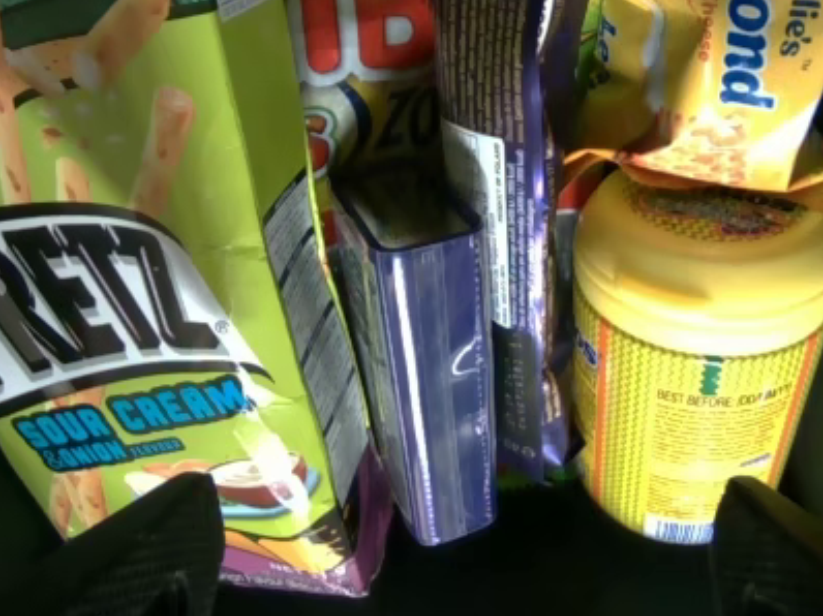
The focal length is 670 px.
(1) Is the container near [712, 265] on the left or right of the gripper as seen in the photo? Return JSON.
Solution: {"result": "right"}
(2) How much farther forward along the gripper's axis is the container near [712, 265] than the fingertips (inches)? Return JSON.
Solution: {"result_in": 1.6}
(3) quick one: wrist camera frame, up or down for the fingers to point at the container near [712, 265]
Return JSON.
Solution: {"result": "up"}
